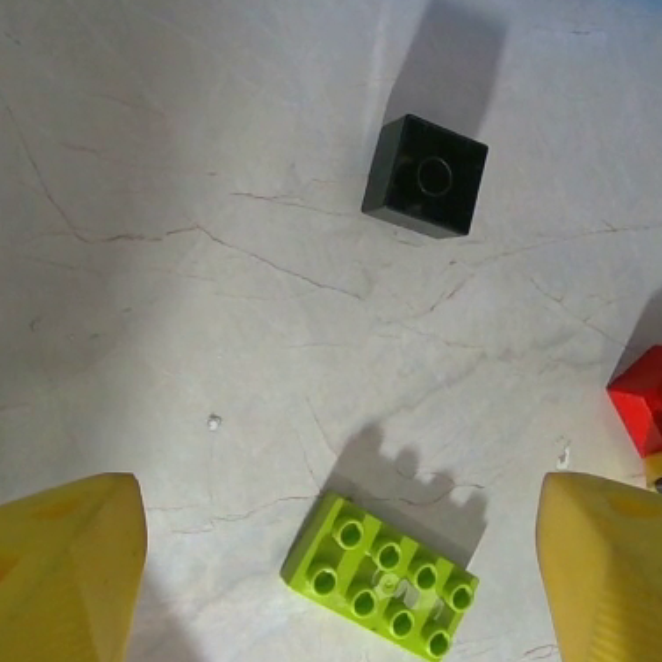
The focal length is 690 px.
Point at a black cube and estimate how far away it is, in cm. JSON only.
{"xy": [424, 178], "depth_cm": 22.1}
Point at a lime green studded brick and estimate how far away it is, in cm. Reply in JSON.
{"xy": [350, 562], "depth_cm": 21.8}
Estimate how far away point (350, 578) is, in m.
0.218
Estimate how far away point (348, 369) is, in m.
0.232
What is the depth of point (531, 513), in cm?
25.7
